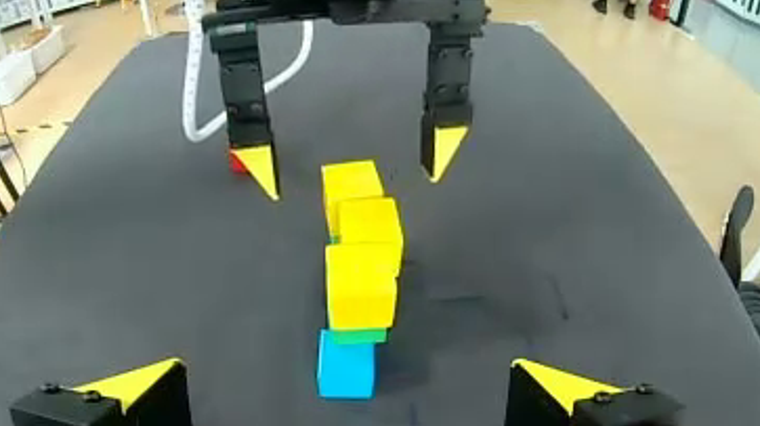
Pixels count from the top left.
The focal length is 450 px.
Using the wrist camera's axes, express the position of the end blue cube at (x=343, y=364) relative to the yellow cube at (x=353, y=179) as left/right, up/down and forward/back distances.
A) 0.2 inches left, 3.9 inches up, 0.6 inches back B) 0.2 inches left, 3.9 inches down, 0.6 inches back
B
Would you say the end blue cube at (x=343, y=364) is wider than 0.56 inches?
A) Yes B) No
A
